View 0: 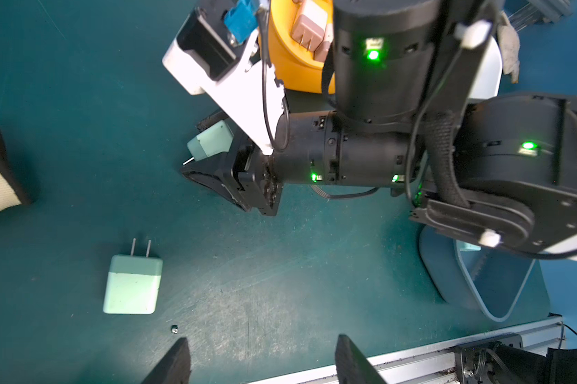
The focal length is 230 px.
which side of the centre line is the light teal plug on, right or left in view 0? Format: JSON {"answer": "left"}
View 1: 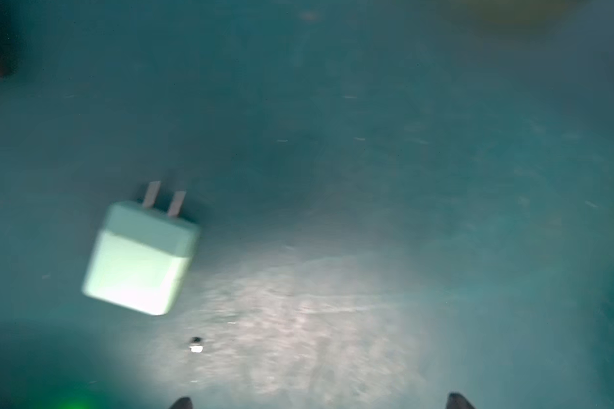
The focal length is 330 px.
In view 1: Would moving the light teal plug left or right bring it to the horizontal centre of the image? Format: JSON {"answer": "right"}
